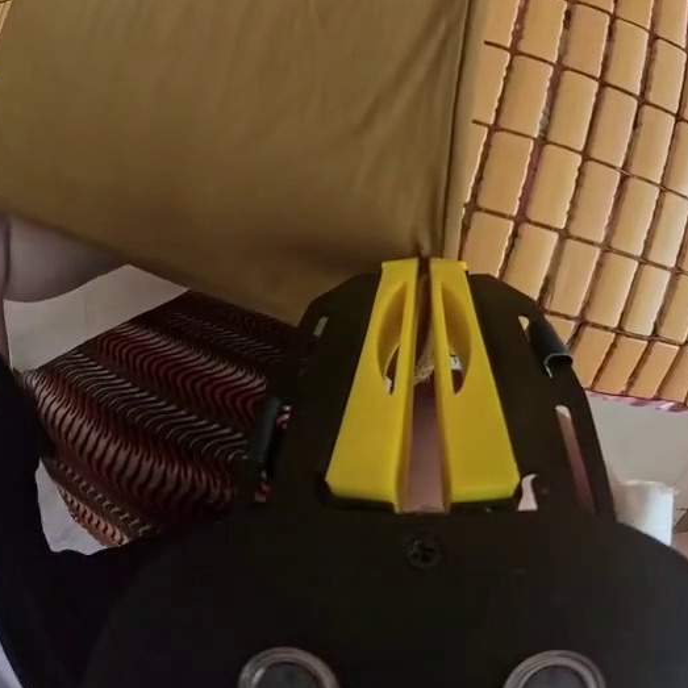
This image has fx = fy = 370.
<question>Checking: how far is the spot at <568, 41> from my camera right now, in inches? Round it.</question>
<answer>4 inches</answer>
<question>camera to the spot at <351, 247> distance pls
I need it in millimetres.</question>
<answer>174 millimetres</answer>
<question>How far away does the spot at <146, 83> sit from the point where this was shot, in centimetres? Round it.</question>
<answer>17 centimetres</answer>
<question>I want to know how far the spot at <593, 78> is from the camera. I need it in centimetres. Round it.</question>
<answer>11 centimetres</answer>
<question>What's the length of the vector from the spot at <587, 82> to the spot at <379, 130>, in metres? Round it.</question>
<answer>0.10 metres</answer>
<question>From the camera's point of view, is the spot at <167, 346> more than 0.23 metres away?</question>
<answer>yep</answer>
